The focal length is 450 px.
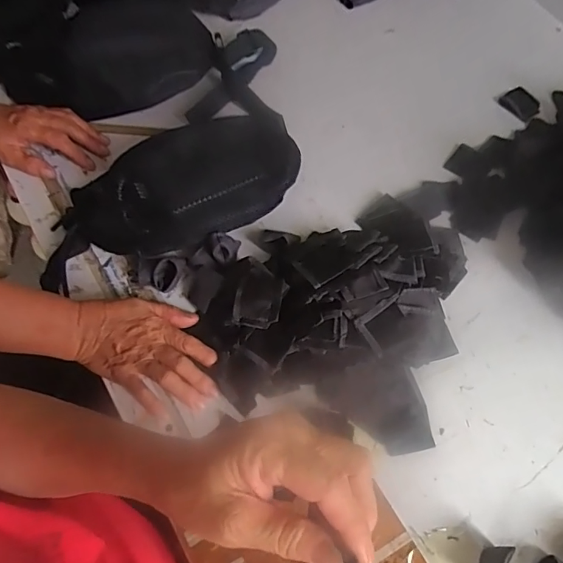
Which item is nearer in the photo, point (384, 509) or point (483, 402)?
point (384, 509)

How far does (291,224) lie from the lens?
0.59 meters

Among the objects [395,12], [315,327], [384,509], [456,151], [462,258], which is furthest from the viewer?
[395,12]

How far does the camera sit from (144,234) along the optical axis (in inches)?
22.24

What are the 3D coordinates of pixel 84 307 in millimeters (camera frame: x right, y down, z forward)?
(-196, 32, 471)

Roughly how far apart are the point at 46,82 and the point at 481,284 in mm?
633

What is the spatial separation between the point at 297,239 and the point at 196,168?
0.14 metres

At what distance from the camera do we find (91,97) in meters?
0.71

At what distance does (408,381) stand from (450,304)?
4.92 inches

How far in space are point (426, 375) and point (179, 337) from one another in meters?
0.27

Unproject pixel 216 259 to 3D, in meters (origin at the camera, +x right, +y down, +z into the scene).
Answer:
(-0.070, -0.018, 0.525)

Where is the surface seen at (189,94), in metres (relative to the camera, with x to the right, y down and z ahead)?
(-0.124, -0.247, 0.698)

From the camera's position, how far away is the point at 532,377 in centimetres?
46.3

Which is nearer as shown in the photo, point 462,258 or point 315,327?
point 315,327

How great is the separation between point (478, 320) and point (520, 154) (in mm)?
265

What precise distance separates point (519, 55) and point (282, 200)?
0.51 m

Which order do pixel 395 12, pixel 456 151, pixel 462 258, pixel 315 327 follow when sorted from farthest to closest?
pixel 395 12 > pixel 456 151 > pixel 462 258 > pixel 315 327

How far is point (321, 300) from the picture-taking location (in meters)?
0.46

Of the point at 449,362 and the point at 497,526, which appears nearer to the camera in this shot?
the point at 497,526

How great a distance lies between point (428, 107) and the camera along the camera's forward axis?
756 millimetres

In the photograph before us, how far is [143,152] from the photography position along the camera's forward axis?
0.58 m

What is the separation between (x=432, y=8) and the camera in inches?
33.34

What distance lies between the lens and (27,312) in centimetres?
42.8
